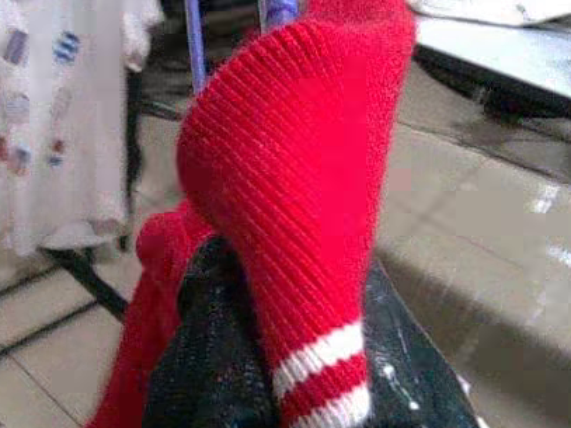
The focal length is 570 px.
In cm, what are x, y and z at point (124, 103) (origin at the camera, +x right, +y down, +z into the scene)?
(-26.8, -18.3, 92.4)

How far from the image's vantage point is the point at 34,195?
0.95 metres

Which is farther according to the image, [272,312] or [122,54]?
[122,54]

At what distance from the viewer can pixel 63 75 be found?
0.86 meters

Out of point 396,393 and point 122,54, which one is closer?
point 396,393

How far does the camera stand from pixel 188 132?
64 mm

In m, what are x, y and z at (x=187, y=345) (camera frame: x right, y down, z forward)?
(-0.011, 0.014, 0.061)

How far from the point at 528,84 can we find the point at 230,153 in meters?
0.70

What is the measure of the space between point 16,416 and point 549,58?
979 millimetres

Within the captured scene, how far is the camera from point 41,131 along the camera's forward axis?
89.6cm

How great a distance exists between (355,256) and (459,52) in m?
0.72

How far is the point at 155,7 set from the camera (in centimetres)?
86.3

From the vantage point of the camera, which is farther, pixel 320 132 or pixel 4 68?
pixel 4 68

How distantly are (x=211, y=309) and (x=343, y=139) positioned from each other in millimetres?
23

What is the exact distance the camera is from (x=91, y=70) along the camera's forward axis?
2.855 feet

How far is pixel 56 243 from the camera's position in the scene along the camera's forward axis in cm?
102.6

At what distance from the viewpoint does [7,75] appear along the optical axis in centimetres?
83.8

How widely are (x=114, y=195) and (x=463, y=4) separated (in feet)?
2.15

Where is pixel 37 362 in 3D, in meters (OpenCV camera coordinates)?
(-0.456, 0.275, 1.006)

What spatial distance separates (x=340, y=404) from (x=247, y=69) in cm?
3.6

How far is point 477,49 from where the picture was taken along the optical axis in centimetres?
74.7
